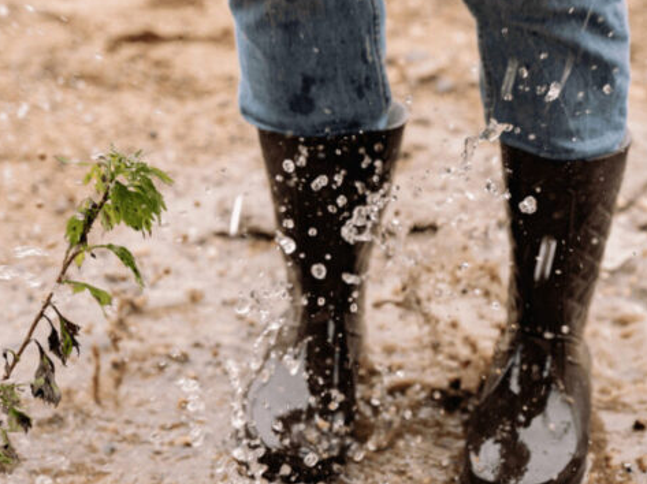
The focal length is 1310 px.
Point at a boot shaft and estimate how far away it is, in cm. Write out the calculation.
Position in the image: (330, 208)
Edge pixels: (313, 312), (339, 134)
Size in pixels = sqrt((339 - 313)^2 + (312 - 134)^2) = 180 px
Actual size ≈ 16.6 cm
Distance from the camera = focal length * actual size / size in pixels = 1310 * 16.6 / 180 = 120.8 cm
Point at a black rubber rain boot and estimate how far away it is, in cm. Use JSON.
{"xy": [543, 339], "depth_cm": 125.5}
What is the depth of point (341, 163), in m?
1.197
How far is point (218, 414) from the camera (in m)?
1.332
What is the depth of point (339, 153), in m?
1.192
